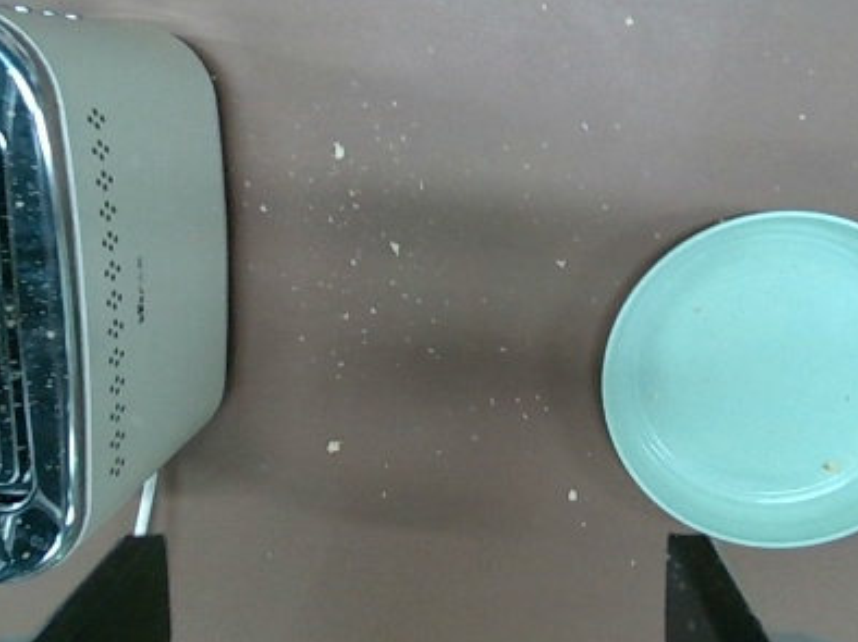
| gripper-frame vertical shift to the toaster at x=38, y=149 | up by 8.0cm |
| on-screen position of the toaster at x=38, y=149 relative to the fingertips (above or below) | above |
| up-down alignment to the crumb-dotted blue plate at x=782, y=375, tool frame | down by 4.9cm |
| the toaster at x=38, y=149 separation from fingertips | 24.3cm |
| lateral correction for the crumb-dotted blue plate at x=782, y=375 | right by 19.0cm |
